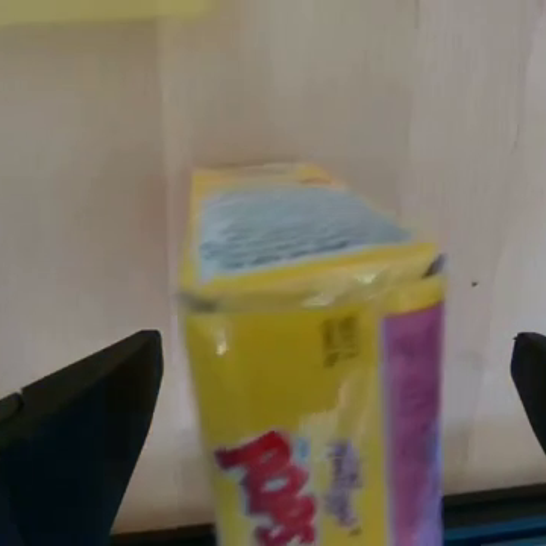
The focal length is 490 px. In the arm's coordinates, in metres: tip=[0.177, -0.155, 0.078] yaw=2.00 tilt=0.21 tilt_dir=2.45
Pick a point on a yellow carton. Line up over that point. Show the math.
Yellow carton: pixel (314, 281)
Spot straight below the gripper: (343, 353)
Offset right in the image ~ -0.013 m
Offset up in the image ~ 0.026 m
Image right, in the arm's axes = (cos(yaw), sin(yaw)) = (cos(2.00), sin(2.00)) = (-0.416, 0.909)
Image up, in the arm's axes = (-sin(yaw), cos(yaw)) = (-0.909, -0.416)
Move = offset right * image right + offset up * image up = -0.013 * (-0.416, 0.909) + 0.026 * (-0.909, -0.416) = (-0.018, -0.023) m
Goal = tip + move = (0.177, -0.155) + (-0.018, -0.023) = (0.159, -0.178) m
Distance to move = sqrt((-0.018)**2 + (-0.023)**2) = 0.029 m
Lined up to begin with (within 0.02 m)? 0.029 >= 0.02, so no
